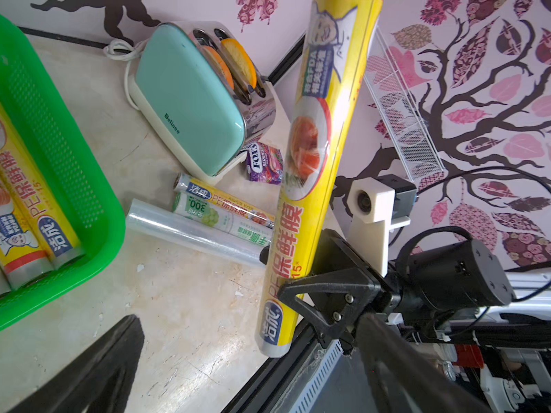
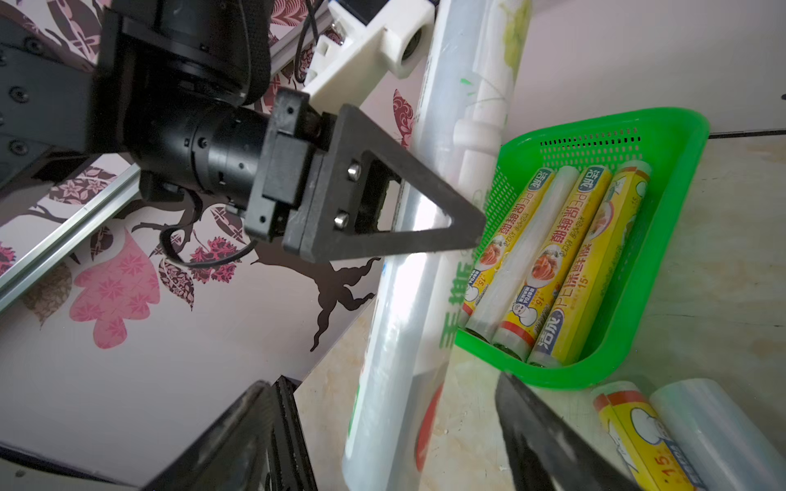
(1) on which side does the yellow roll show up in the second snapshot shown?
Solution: Right
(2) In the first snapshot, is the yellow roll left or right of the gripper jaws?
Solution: Left
